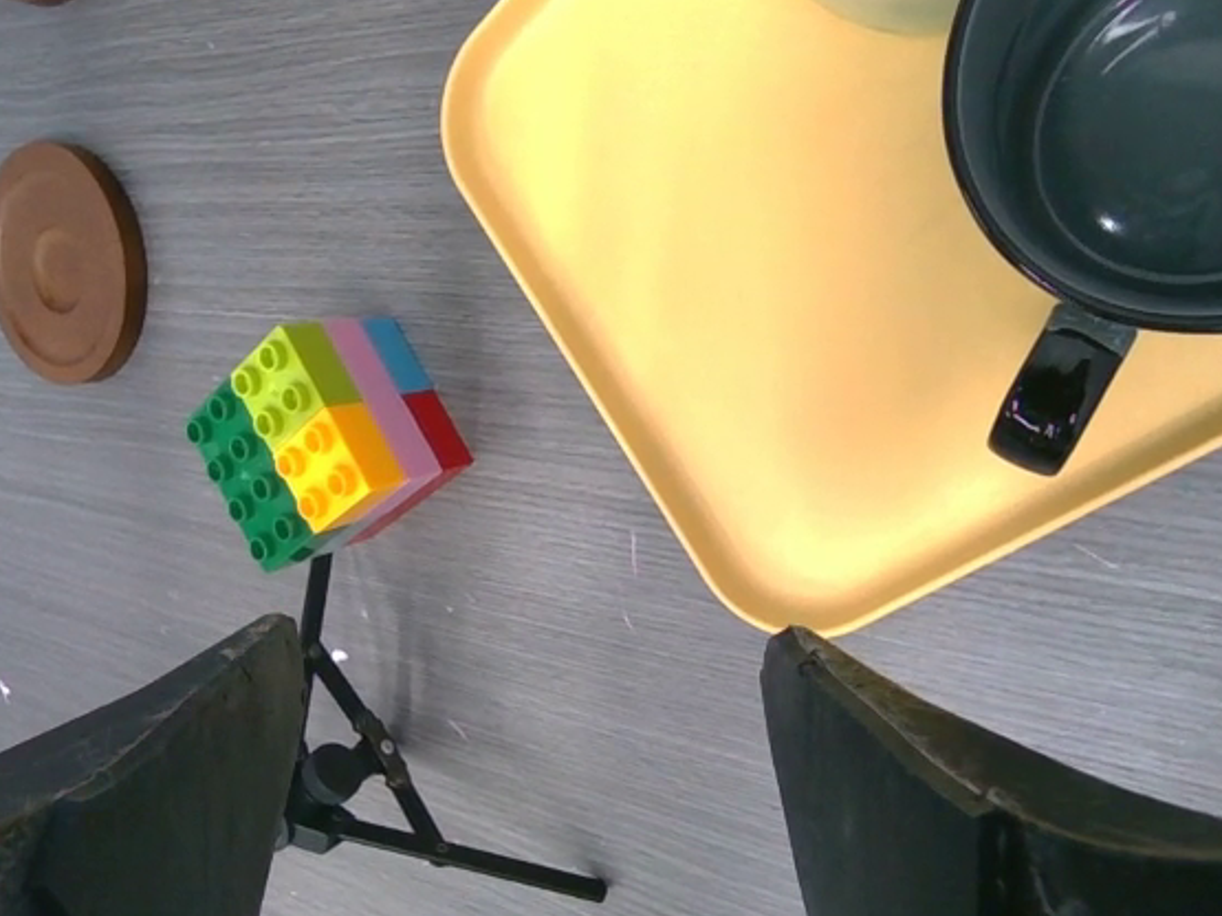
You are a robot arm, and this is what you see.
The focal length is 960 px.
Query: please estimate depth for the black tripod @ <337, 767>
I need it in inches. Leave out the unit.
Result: 13.5
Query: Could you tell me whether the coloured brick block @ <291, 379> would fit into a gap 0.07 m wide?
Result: yes
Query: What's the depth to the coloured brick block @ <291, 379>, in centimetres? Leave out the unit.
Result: 31.3
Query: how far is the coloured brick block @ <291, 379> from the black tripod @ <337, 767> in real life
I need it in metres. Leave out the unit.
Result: 0.139
